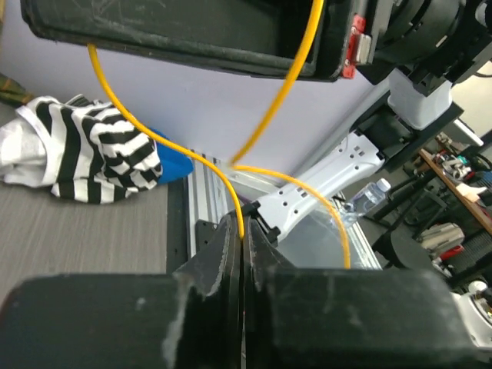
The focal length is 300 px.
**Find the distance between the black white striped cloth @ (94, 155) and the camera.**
approximately 431 millimeters

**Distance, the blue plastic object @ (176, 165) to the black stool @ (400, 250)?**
approximately 1434 millimeters

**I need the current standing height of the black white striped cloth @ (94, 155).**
approximately 119 millimeters

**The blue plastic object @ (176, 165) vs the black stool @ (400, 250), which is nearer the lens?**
the blue plastic object

